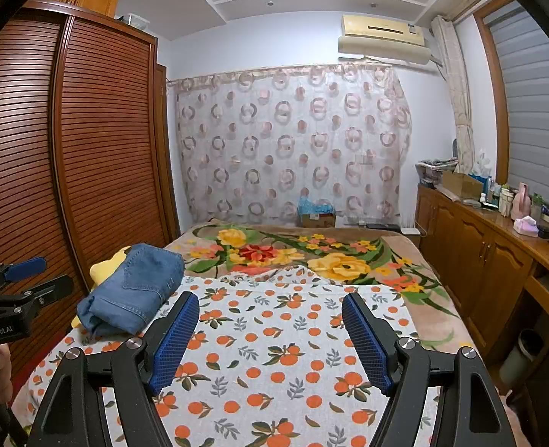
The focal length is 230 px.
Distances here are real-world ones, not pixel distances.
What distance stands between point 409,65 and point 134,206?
8.170ft

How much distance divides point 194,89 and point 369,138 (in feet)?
5.616

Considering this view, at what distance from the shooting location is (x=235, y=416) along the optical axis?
0.216 metres

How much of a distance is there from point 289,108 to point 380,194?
111.5 cm

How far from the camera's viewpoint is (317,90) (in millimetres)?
1852

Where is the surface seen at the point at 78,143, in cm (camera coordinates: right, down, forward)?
(-82.1, -35.3, 70.3)

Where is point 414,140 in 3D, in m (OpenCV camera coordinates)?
(1.290, -0.776, 1.826)

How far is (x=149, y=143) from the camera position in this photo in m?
1.209

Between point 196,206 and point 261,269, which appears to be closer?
point 261,269

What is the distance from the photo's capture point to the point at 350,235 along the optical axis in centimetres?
144.2

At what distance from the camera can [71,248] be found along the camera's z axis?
71.5 centimetres

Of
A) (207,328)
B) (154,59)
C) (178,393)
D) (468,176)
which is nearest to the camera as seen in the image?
(178,393)

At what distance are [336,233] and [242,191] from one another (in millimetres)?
1094

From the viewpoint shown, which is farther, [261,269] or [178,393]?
[261,269]

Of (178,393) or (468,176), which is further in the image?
(468,176)

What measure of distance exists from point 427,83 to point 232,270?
2321mm

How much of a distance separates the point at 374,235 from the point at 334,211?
63.3 centimetres

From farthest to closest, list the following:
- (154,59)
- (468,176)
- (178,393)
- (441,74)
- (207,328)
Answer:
(441,74), (468,176), (154,59), (207,328), (178,393)

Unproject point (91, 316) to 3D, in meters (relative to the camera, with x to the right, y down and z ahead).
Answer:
(-0.339, 0.167, 0.316)

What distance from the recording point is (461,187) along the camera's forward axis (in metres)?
1.286

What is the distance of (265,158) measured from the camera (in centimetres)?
211.7

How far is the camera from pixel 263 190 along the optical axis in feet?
7.239

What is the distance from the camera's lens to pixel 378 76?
5.540ft
